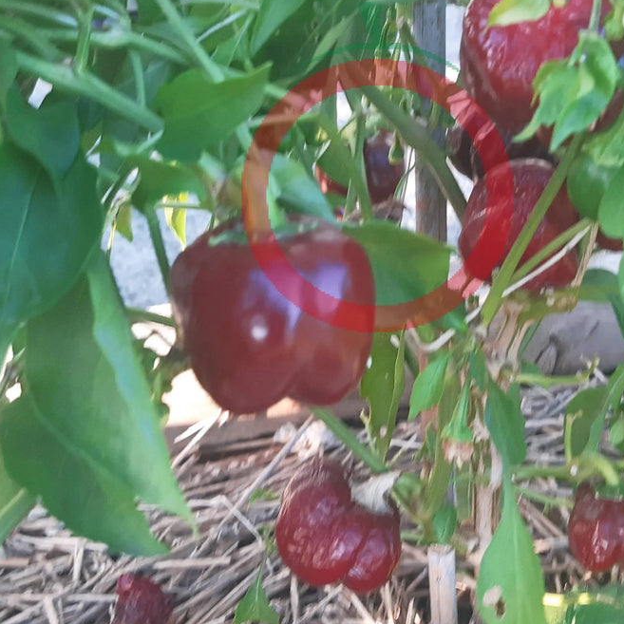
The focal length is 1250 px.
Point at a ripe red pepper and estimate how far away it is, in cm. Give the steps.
Pixel: (272, 318)
Edges: (170, 305), (370, 332)
Span in the image = √((370 - 170)² + (332 - 305)²) = 202 px
Real span ≈ 6.6 cm
Depth = focal length · real span / span in the image = 1250 · 6.6 / 202 = 40.8 cm
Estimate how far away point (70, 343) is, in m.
0.364
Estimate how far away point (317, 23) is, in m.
0.445
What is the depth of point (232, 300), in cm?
40.3
